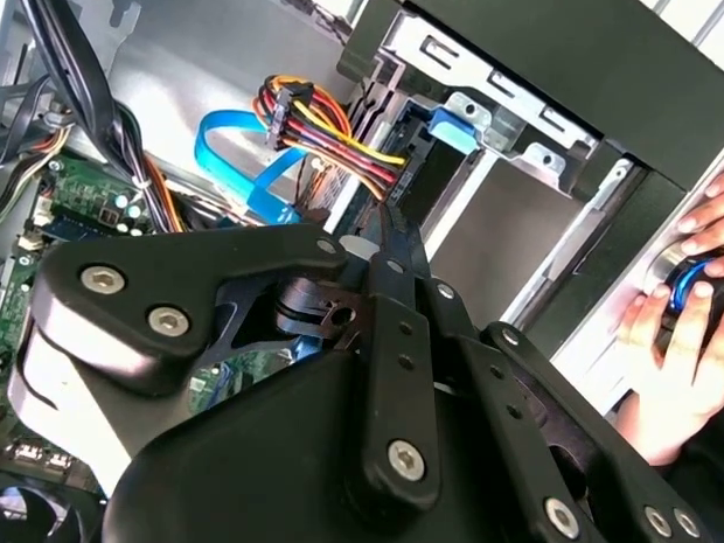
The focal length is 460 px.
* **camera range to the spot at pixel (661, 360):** 0.38 metres
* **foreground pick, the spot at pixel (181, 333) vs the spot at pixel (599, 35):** the spot at pixel (181, 333)
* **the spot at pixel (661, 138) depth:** 0.15 metres
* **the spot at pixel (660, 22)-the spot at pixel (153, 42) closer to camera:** the spot at pixel (660, 22)
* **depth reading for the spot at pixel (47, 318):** 0.07 metres
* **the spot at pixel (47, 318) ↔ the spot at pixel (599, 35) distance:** 0.16 metres
